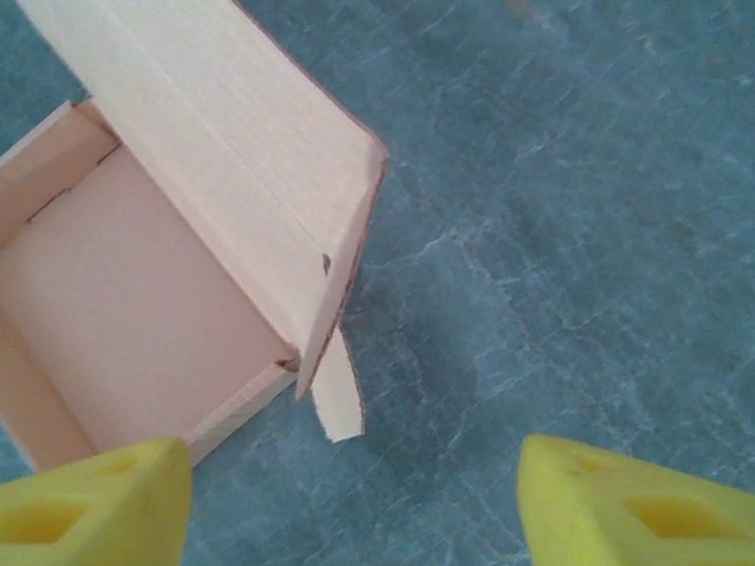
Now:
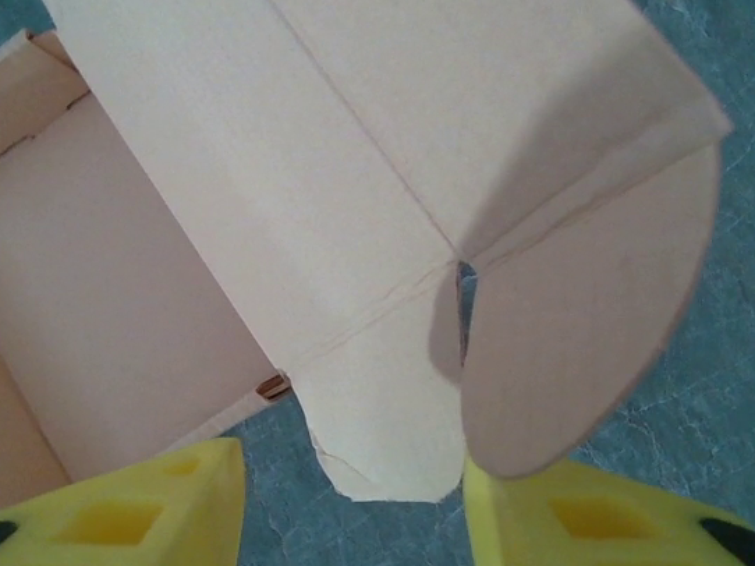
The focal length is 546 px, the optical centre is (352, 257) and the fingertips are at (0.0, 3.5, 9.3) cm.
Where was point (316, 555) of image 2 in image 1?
[342, 504]
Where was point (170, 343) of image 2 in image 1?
[190, 339]
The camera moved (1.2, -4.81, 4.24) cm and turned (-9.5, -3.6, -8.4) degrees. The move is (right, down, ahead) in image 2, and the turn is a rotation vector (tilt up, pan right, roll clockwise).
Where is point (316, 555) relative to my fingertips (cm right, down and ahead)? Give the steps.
Match in image 1: (342, 504)
Lens distortion: small
Corrected for the turn = (342, 504) rotated by (9.5, 3.6, 8.4) degrees = (348, 400)
Parallax in y = 400 − 555 = -155 px
Pixels from centre = 400 − 257 = 143 px
Depth = (focal length × move down − pixels from centre × move ahead) ÷ parallax = (546 × (-4.81) − 143 × 4.24) ÷ (-155) = (-2626.26 − 606.32) ÷ (-155) = -3232.58 ÷ (-155) = 20.9 cm
Right of the camera = (x − centre x) × depth ÷ focal length = (316 − 352) × 20.9 ÷ 546 = -1.4 cm
Down from the camera = (y − centre y) × depth ÷ focal length = (555 − 257) × 20.9 ÷ 546 = 11.4 cm
From the fingertips = (right, down, depth) − fingertips = (-1.4, 11.4, 20.9) − (0.0, 3.5, 9.3) = (-1.4, 7.9, 11.6) cm
Between the fingers? no
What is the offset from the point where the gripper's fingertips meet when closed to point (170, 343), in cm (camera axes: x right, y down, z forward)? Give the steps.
Match in image 1: (190, 339)
Lens distortion: small
Corrected for the turn = (190, 339) rotated by (9.5, 3.6, 8.4) degrees = (224, 226)
Parallax in y = 226 − 343 = -117 px
Pixels from centre = 226 − 257 = -31 px
Depth = (focal length × move down − pixels from centre × move ahead) ÷ parallax = (546 × (-4.81) − (-31) × 4.24) ÷ (-117) = (-2626.26 − (-131.44)) ÷ (-117) = -2494.82 ÷ (-117) = 21.3 cm
Right of the camera = (x − centre x) × depth ÷ focal length = (170 − 352) × 21.3 ÷ 546 = -7.1 cm
Down from the camera = (y − centre y) × depth ÷ focal length = (343 − 257) × 21.3 ÷ 546 = 3.4 cm
From the fingertips = (right, down, depth) − fingertips = (-7.1, 3.4, 21.3) − (0.0, 3.5, 9.3) = (-7.1, -0.1, 12.0) cm
Between the fingers? no
